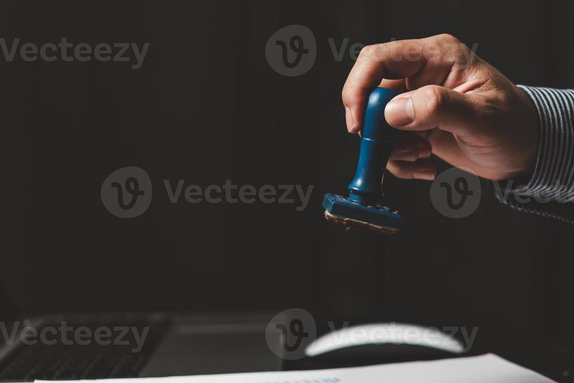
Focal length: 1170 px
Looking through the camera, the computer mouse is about 0.791 metres away.
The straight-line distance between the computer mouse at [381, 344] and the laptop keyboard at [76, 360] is 0.202 metres.
